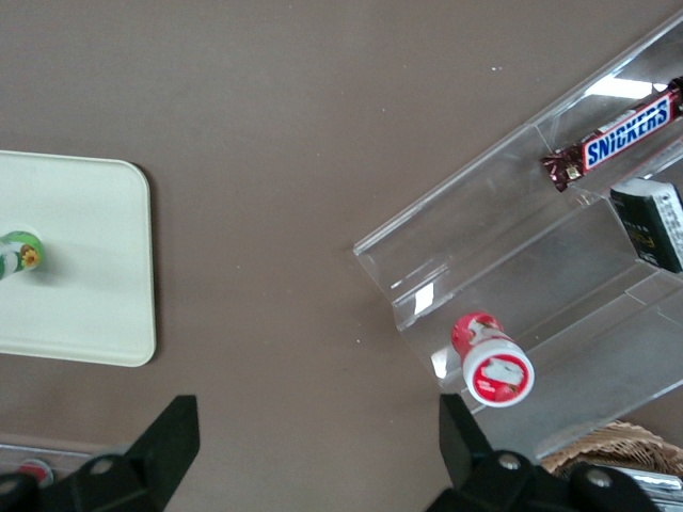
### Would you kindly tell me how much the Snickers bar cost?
The photo can't tell its price.

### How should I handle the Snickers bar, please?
Grip it gently around the middle so that it doesn't get squashed or snapped.

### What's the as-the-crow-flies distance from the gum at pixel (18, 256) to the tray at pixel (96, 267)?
8.1 cm

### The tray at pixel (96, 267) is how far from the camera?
51.6 cm

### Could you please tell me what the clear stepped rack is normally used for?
It is normally used to display and organise small items.

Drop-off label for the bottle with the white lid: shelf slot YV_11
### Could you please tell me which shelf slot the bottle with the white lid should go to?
The bottle with the white lid should go to shelf slot YV_11.

